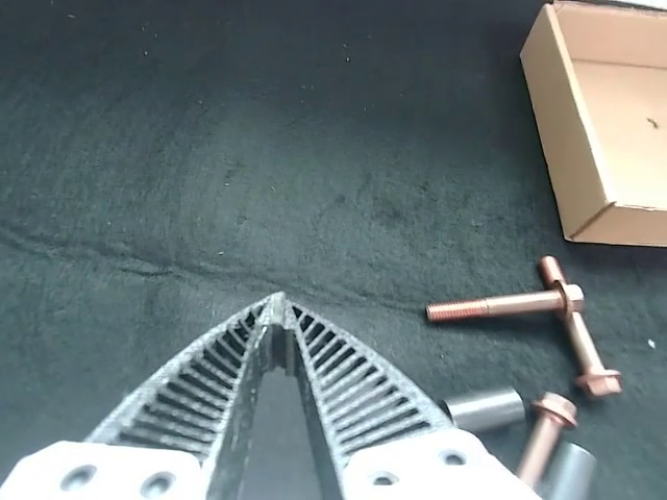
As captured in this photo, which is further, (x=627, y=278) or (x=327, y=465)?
(x=627, y=278)

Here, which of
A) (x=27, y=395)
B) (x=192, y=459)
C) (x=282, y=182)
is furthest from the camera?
(x=282, y=182)

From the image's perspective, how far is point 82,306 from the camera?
22.2 centimetres

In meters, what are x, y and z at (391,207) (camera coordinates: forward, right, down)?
(0.264, 0.038, -0.020)

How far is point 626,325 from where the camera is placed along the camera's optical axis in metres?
0.25

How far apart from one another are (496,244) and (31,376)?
9.26 inches

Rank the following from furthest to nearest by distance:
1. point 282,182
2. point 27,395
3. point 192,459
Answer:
point 282,182 → point 27,395 → point 192,459

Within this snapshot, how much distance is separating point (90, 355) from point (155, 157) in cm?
11.1

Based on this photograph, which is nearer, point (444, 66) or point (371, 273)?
point (371, 273)

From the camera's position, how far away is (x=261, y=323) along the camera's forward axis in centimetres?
11.8

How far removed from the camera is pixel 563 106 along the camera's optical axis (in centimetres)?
27.7

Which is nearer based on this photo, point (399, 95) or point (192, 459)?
point (192, 459)

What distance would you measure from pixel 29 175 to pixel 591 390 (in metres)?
0.30

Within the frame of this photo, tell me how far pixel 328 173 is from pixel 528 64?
0.17m

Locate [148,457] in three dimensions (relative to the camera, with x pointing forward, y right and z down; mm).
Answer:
(73, -27, 33)

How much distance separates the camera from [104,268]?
0.761 feet

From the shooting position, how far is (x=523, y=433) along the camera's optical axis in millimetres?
217

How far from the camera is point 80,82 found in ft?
0.93

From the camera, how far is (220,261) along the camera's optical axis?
23.9 centimetres

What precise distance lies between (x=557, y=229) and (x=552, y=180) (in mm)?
32

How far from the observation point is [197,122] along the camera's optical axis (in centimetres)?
27.8

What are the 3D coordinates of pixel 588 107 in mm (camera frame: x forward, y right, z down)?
(308, 171, -88)

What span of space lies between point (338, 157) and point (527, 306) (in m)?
0.13
